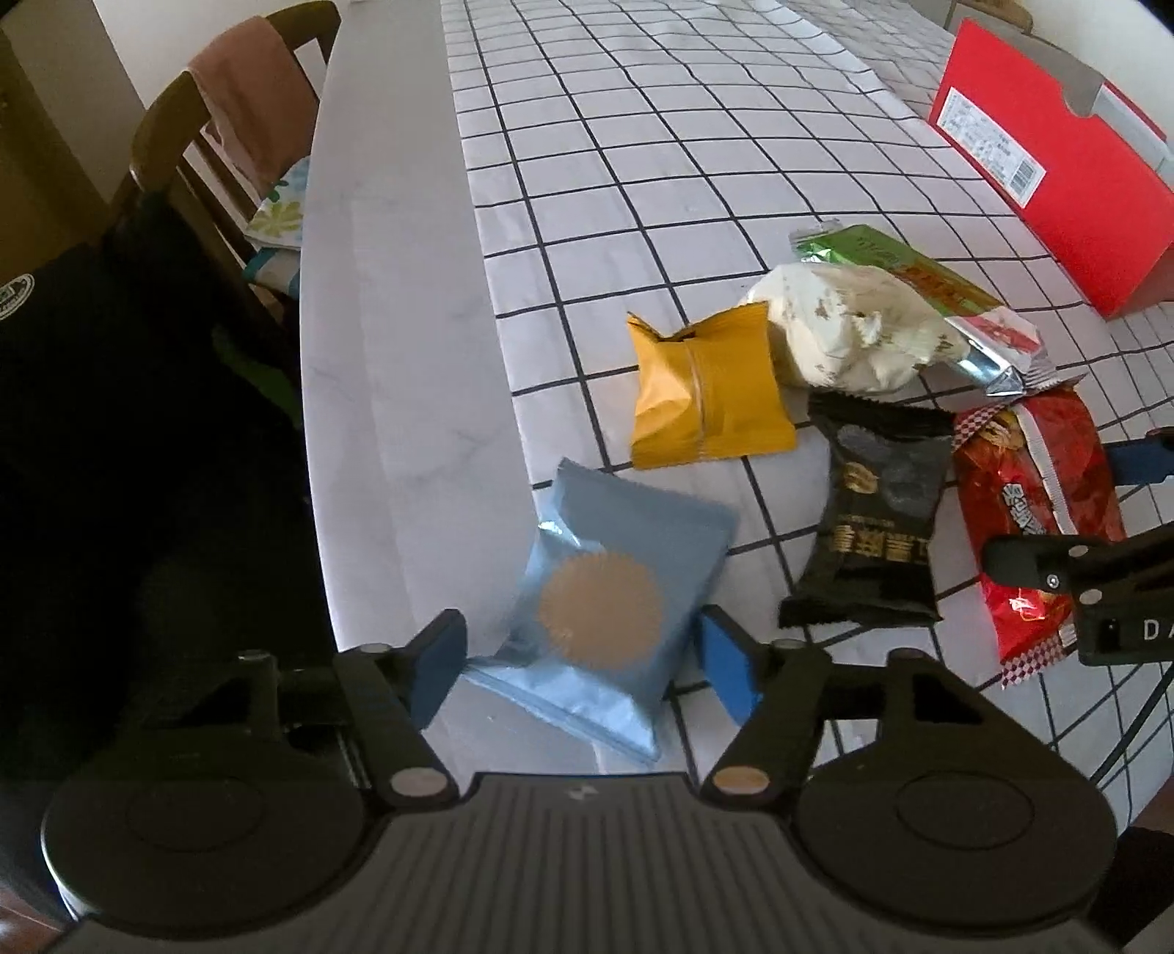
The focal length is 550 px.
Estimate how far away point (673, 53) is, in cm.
32.0
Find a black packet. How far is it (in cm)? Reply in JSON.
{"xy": [872, 521], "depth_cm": 14.5}
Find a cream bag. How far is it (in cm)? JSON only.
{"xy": [851, 323], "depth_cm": 14.3}
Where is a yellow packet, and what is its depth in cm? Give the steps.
Pixel: (704, 388)
Endpoints: (701, 321), (714, 459)
Apparent span = √((714 − 701)² + (459 − 321)²) = 139 px
Actual span ≈ 4.8 cm
Distance from the camera = focal length × actual span ÷ apparent span = 550 × 4.8 ÷ 139 = 19.0 cm
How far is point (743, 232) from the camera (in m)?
0.231
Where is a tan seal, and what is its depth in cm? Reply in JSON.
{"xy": [608, 601], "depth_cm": 14.7}
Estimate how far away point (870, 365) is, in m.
0.156
